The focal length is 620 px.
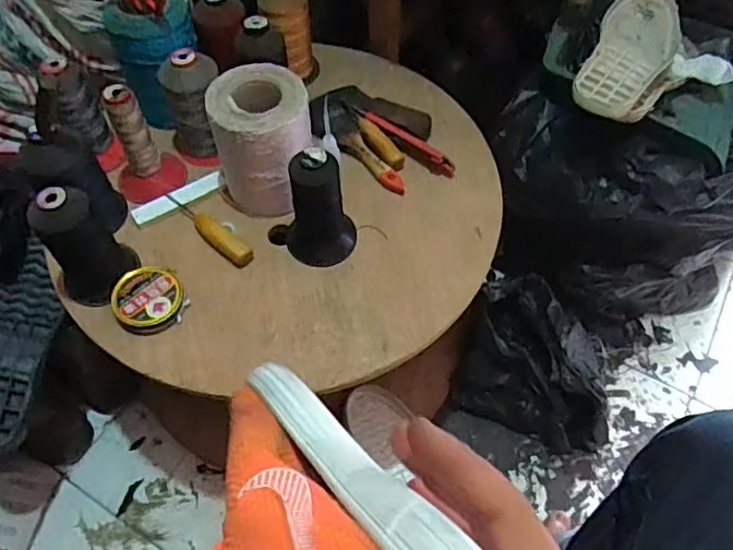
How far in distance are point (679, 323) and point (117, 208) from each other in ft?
2.823

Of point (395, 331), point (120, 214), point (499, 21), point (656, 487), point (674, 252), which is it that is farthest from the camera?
point (499, 21)

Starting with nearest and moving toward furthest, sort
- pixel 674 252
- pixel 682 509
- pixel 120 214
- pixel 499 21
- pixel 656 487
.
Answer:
pixel 682 509, pixel 656 487, pixel 120 214, pixel 674 252, pixel 499 21

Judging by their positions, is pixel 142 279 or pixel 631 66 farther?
pixel 631 66

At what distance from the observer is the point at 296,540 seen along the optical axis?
0.755 ft

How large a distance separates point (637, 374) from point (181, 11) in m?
0.820

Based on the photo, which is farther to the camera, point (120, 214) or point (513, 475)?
point (513, 475)

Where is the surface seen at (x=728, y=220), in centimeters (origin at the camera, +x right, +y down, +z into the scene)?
(49.2, -7.3, 83.0)

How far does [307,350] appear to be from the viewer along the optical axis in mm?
632

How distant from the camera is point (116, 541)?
84.4cm

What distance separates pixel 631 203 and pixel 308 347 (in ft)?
1.538

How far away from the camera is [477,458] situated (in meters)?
0.234

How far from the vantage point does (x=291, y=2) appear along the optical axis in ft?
2.502

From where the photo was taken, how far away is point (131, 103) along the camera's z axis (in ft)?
2.196

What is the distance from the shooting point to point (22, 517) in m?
0.848

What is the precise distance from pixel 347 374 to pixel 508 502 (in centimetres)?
39.9

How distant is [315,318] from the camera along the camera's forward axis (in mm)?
653

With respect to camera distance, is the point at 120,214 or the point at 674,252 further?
the point at 674,252

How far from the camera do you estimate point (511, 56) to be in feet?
3.267

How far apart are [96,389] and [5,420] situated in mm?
191

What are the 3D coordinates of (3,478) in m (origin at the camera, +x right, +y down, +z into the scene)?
(-0.501, 0.282, 0.869)

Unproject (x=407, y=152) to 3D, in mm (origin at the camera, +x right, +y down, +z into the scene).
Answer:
(51, -152, 763)

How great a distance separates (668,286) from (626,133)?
1.022 feet
